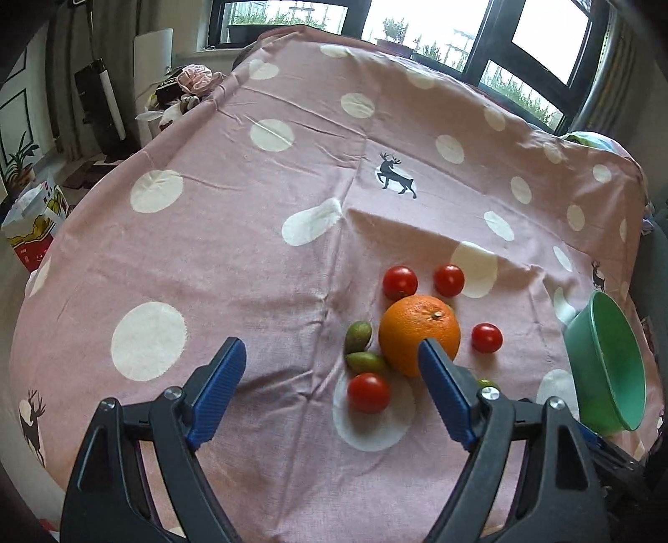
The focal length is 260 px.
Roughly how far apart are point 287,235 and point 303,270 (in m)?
0.061

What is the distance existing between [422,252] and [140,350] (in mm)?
268

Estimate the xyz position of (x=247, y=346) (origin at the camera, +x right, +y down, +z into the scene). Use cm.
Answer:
(-5.6, 4.7, 15.4)

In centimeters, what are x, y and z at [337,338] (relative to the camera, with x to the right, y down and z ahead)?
(0.2, 4.7, 18.1)

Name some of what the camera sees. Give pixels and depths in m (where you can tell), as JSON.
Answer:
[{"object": "pink dotted cloth", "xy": [249, 249], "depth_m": 0.226}, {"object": "orange", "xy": [420, 332]}]

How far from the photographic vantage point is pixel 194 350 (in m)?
0.155

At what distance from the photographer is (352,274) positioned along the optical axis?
21.4cm

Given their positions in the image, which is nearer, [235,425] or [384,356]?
[235,425]

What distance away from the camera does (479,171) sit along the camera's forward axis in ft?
1.392

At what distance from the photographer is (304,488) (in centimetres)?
10.2

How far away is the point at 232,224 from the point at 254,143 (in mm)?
146

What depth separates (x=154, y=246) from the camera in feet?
0.653

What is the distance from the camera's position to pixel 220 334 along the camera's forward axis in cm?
16.7

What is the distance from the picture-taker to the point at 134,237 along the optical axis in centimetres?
19.7

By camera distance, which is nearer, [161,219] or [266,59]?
[161,219]

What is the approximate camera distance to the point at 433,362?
9.8 centimetres

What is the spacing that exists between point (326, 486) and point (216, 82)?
698mm

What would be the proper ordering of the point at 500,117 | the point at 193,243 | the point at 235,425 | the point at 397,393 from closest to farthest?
1. the point at 235,425
2. the point at 397,393
3. the point at 193,243
4. the point at 500,117
